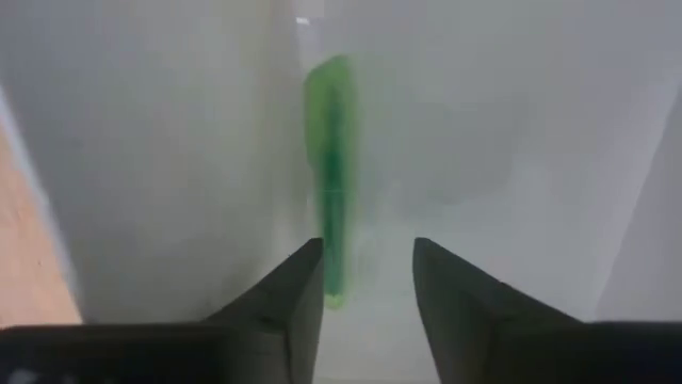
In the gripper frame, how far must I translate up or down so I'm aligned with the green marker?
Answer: up: 2.0 centimetres
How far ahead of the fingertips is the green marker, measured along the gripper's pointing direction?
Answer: 1.6 centimetres
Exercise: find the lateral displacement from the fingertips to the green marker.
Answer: left: 1.3 centimetres
